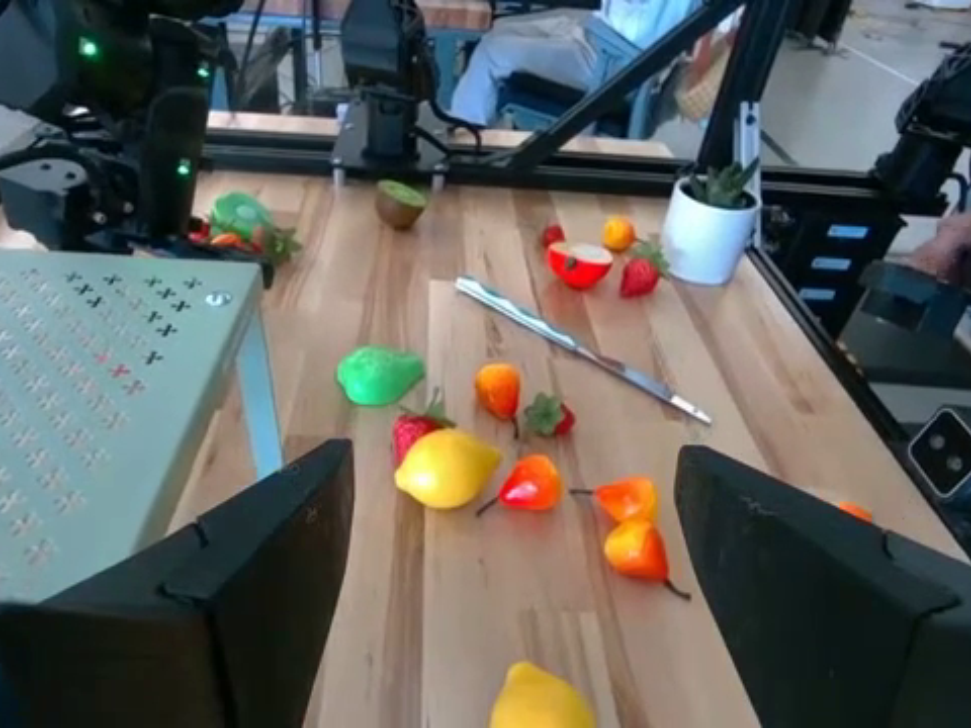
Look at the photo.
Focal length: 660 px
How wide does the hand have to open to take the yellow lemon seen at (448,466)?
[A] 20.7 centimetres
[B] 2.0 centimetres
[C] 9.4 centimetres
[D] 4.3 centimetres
[D]

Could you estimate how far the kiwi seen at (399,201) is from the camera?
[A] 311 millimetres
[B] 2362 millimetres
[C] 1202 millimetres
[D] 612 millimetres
[D]

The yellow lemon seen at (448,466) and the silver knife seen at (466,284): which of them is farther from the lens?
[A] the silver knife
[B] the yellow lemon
[A]

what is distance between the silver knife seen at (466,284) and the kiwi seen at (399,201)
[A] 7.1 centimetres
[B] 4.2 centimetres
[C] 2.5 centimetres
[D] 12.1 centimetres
[D]

